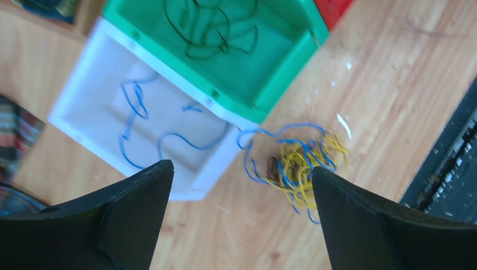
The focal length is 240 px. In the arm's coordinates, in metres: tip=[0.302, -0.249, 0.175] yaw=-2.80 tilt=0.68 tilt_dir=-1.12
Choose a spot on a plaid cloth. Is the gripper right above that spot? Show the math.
Plaid cloth: at (20, 126)
Going straight down, the gripper lands at: (253, 131)
Offset right in the image ~ -0.320 m
Offset up in the image ~ -0.007 m (measured parallel to the ground, though from here the point appears above the landing spot)
Image right, in the arm's axes = (cos(yaw), sin(yaw)) = (cos(-2.80), sin(-2.80)) = (-0.942, -0.335)
Image up, in the arm's axes = (-sin(yaw), cos(yaw)) = (0.335, -0.942)
Move = offset right * image right + offset up * image up = -0.320 * (-0.942, -0.335) + (-0.007) * (0.335, -0.942) = (0.299, 0.114) m
New position = tip + move = (0.302, -0.249) + (0.299, 0.114) = (0.601, -0.135) m
Distance to move = sqrt(0.299**2 + 0.114**2) = 0.320 m
Lined up (within 0.02 m)? 0.320 >= 0.02, so no
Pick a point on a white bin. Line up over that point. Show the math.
White bin: at (93, 113)
Going straight down, the gripper lands at: (253, 131)
Offset right in the image ~ -0.190 m
Offset up in the image ~ 0.015 m
Image right, in the arm's axes = (cos(yaw), sin(yaw)) = (cos(-2.80), sin(-2.80)) = (-0.942, -0.335)
Image up, in the arm's axes = (-sin(yaw), cos(yaw)) = (0.335, -0.942)
Move = offset right * image right + offset up * image up = -0.190 * (-0.942, -0.335) + 0.015 * (0.335, -0.942) = (0.184, 0.050) m
New position = tip + move = (0.302, -0.249) + (0.184, 0.050) = (0.486, -0.199) m
Distance to move = sqrt(0.184**2 + 0.050**2) = 0.191 m
Lined up before the move (within 0.02 m)? 0.191 >= 0.02, so no
